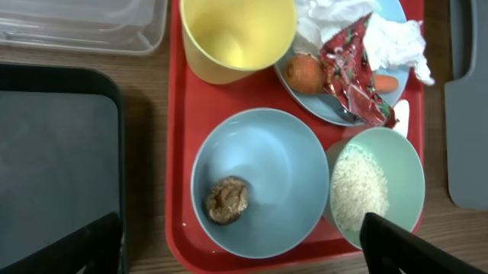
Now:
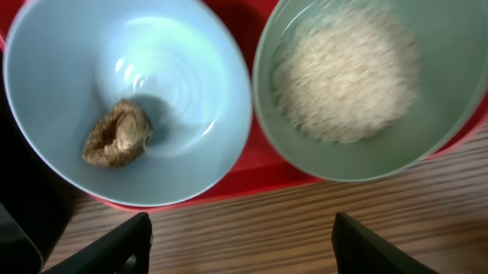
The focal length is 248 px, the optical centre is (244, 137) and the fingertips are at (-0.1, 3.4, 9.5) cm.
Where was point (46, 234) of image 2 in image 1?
out of view
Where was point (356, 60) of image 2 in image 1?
[361, 179]
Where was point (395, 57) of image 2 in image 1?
[377, 181]
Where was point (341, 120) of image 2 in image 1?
[353, 214]
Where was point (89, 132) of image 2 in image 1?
[203, 195]
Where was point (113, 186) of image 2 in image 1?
[223, 237]
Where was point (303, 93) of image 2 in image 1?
[333, 193]
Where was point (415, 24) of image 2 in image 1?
[386, 166]
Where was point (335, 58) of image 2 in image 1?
[351, 176]
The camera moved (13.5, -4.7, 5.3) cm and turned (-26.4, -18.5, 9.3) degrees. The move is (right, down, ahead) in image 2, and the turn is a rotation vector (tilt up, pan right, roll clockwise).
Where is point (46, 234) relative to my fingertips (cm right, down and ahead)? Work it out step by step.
Same point in image 1: out of view, so can't triangulate
Depth ~ 17.9 cm
Right of the camera ~ -14.5 cm
Down from the camera ~ 7.0 cm
From the fingertips = (right, down, depth) - fingertips = (-14.5, 7.0, 17.9) - (-0.1, 3.4, 9.5) = (-14.4, 3.6, 8.4) cm
Between the fingers? no
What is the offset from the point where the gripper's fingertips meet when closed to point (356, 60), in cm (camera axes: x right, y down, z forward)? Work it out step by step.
Same point in image 1: (361, 179)
Lens distortion: small
Without the rotation = (361, 179) rotated by (26.4, 18.5, -9.3) degrees = (490, 22)
Shift in x = 490 - 356 = 134 px
Pixels from centre = 490 - 244 = 246 px
Depth = (focal length * move right - pixels from centre * move ahead) / shift = (248 * 13.5 - 246 * 5.3) / 134 = (3348 - 1303.8) / 134 = 2044.2 / 134 = 15.3 cm
Right of the camera = (x - centre x) * depth / focal length = (356 - 244) * 15.3 / 248 = 6.9 cm
Down from the camera = (y - centre y) * depth / focal length = (60 - 137) * 15.3 / 248 = -4.8 cm
From the fingertips = (right, down, depth) - fingertips = (6.9, -4.8, 15.3) - (-0.1, 3.4, 9.5) = (7.0, -8.2, 5.8) cm
Between the fingers? no
